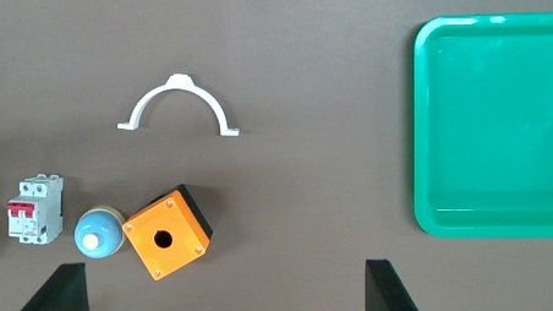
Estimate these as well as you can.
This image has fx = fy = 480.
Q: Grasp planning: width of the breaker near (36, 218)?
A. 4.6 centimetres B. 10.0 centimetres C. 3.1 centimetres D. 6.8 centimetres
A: D
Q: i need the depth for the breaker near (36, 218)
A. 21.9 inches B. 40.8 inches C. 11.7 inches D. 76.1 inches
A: A
